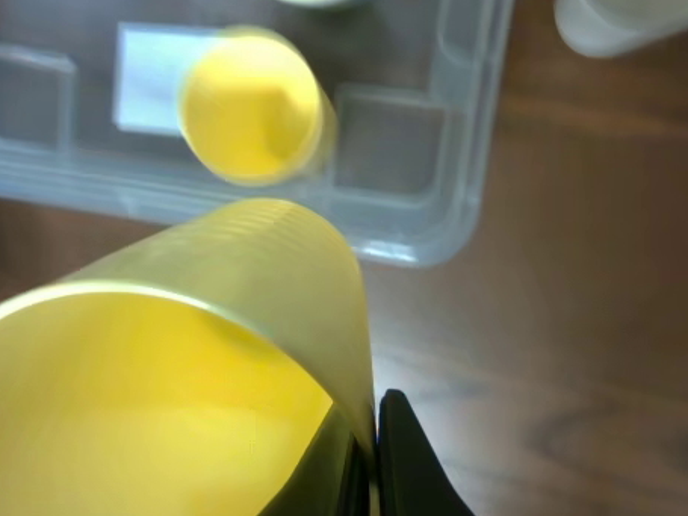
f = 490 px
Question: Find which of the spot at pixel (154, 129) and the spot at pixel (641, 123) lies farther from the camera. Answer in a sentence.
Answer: The spot at pixel (154, 129) is further away.

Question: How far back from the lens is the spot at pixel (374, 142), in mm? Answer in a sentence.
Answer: That's 332 millimetres.

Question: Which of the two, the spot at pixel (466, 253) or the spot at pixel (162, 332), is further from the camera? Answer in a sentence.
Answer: I'd go with the spot at pixel (466, 253).

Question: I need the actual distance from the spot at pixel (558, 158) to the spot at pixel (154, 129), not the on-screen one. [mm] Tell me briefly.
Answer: Best guess: 283 millimetres.

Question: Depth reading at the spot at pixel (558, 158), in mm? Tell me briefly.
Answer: About 310 millimetres.

